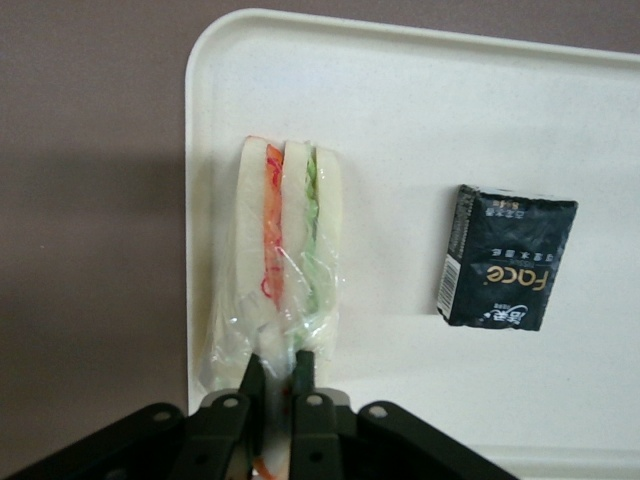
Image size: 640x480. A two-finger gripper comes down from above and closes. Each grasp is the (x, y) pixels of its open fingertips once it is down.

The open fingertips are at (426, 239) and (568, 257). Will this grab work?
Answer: Yes

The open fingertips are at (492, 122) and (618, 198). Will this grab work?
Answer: No

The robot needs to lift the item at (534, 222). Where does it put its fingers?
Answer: [[433, 220], [554, 286]]

